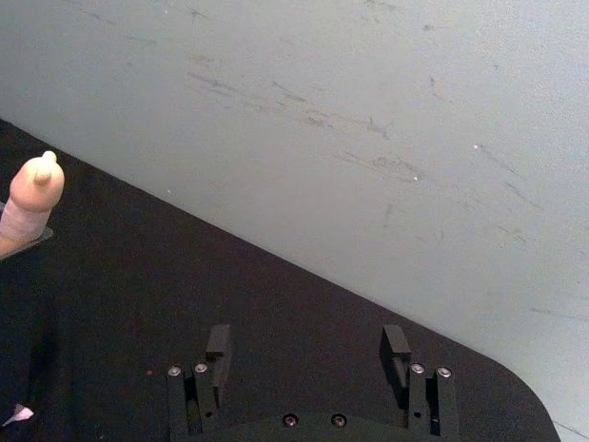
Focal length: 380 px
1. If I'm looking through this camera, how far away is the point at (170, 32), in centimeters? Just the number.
40.1
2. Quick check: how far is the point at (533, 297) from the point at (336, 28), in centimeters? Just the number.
34.6
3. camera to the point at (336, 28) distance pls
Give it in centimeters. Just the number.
35.6
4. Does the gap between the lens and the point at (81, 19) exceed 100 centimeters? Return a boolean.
false
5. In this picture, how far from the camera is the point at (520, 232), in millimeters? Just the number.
380
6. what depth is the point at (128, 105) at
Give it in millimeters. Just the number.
446
